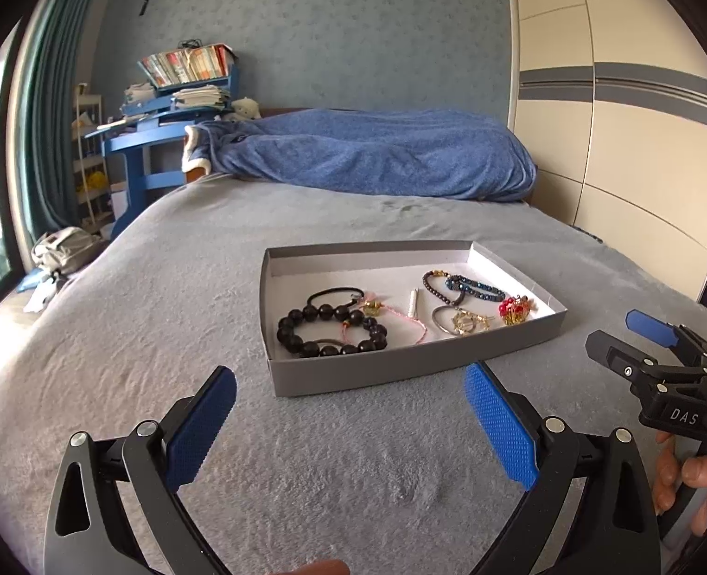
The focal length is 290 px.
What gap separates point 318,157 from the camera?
0.95 m

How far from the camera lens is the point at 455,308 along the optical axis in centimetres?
29.2

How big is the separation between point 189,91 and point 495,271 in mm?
1363

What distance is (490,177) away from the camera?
0.91m

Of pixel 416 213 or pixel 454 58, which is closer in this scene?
pixel 416 213

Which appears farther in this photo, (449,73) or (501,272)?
(449,73)

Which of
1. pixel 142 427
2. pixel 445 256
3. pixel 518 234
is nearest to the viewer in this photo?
pixel 142 427

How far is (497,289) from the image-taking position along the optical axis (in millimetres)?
326

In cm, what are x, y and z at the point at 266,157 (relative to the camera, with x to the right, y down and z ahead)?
(-30.9, -46.2, 91.0)

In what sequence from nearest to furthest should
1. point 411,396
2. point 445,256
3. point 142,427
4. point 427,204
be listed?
point 142,427 → point 411,396 → point 445,256 → point 427,204

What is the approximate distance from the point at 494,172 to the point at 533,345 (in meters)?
0.89

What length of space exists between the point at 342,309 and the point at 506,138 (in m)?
1.13

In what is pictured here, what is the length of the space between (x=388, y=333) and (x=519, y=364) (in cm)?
12.6

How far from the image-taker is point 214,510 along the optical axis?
102mm

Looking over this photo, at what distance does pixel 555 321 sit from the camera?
0.24 metres

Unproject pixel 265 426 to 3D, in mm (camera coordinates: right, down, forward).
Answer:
(-55, 88, 160)

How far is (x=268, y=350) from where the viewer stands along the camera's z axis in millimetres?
172

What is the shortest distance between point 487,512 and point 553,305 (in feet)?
0.77

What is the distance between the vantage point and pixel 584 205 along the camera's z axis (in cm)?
113.9

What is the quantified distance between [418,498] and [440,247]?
1.054 feet

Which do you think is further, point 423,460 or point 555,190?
point 555,190

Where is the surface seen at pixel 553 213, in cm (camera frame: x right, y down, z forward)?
(122.6, -45.2, 140.0)

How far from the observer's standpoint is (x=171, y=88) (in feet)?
3.62
